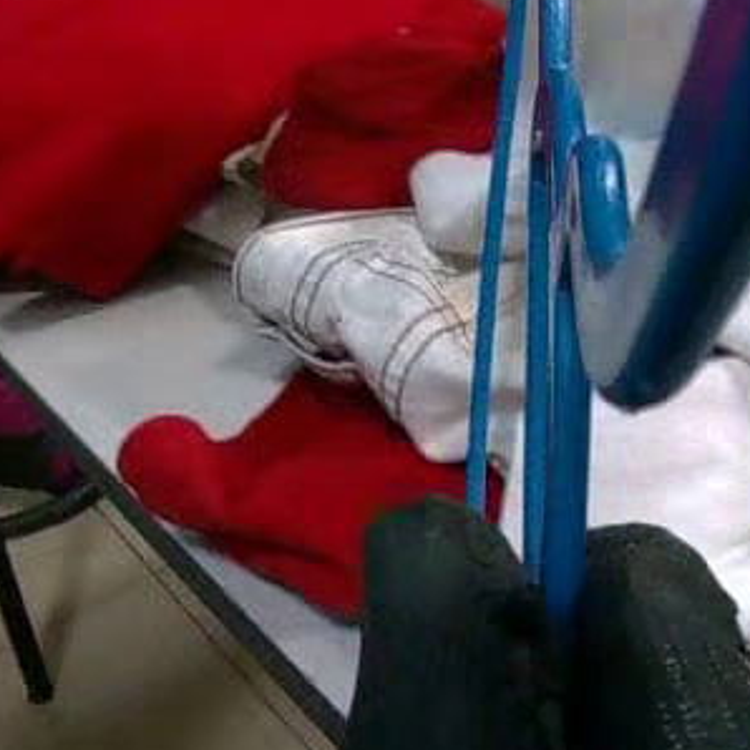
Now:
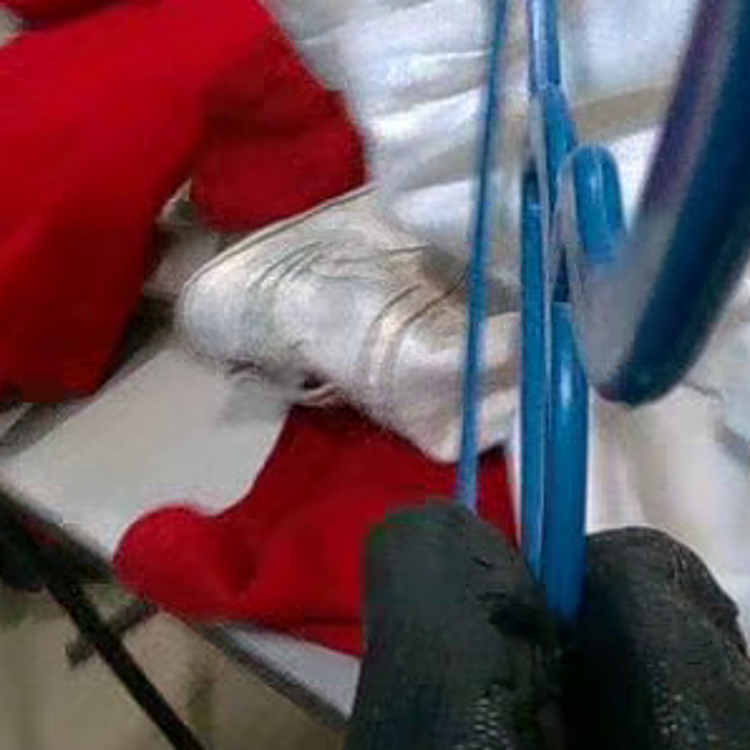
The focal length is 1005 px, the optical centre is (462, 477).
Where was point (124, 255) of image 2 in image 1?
[177, 189]
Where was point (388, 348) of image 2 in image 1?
[415, 349]
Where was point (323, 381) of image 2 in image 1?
[346, 358]
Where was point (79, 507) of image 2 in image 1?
[71, 397]
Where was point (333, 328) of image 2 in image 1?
[372, 317]
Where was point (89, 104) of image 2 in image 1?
[185, 43]
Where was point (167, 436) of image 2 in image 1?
[170, 362]
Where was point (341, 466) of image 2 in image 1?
[337, 436]
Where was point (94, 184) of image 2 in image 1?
[169, 116]
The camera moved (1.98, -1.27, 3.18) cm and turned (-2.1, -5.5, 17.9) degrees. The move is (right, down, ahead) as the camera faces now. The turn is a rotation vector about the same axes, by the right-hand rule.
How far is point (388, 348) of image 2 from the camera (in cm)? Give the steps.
In image 1: (415, 349)
Lens distortion: small
With the camera's turn undone = (415, 349) rotated by (2.1, 5.5, -17.9) degrees = (467, 318)
Parallax in x = 467 - 388 = 79 px
Pixels from centre = 467 - 462 = 5 px
Depth = (focal length · move right - pixels from centre · move ahead) / parallax = (1005 · 1.98 - 5 · 3.18) / 79 = (1989.9 - 15.9) / 79 = 1974 / 79 = 25.0 cm
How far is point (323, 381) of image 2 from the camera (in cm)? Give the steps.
In image 1: (346, 358)
Lens distortion: small
With the camera's turn undone = (346, 358) rotated by (2.1, 5.5, -17.9) degrees = (405, 349)
Parallax in x = 405 - 323 = 82 px
Pixels from centre = 405 - 462 = -57 px
Depth = (focal length · move right - pixels from centre · move ahead) / parallax = (1005 · 1.98 - (-57) · 3.18) / 82 = (1989.9 - (-181.26)) / 82 = 2171.16 / 82 = 26.5 cm
